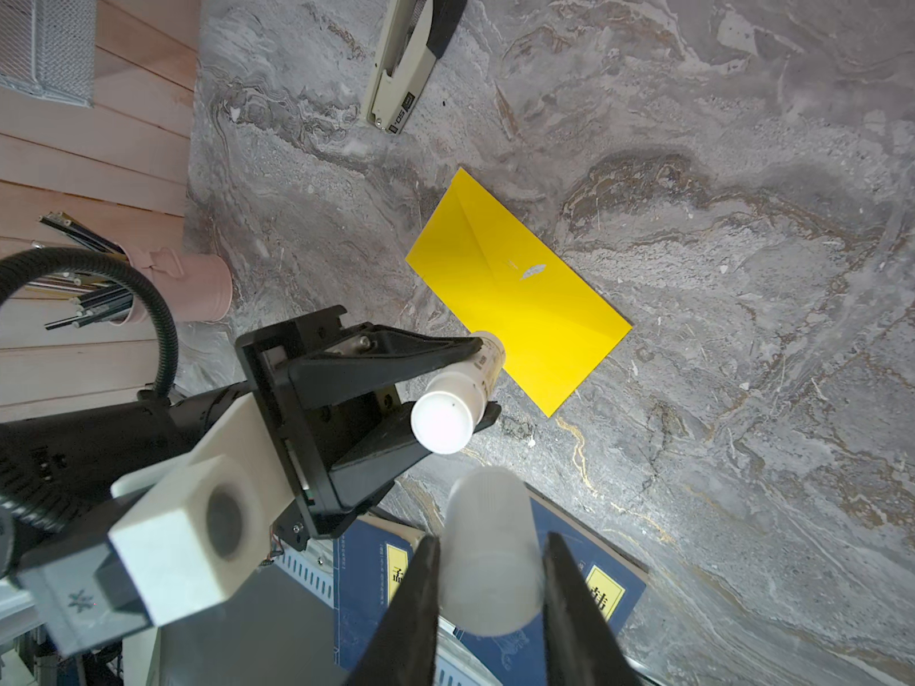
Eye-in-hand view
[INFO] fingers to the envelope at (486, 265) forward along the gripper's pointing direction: 30.8 cm
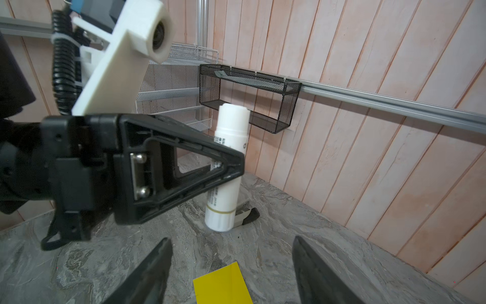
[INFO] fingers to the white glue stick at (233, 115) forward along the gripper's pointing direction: 5.6 cm
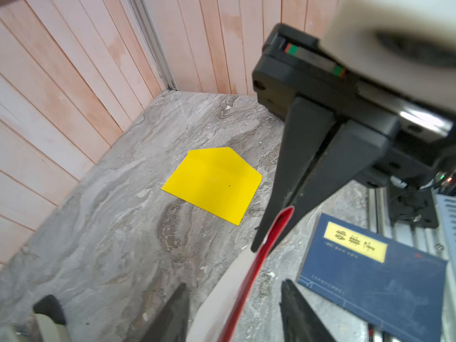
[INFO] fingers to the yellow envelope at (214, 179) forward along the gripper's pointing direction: 36.1 cm
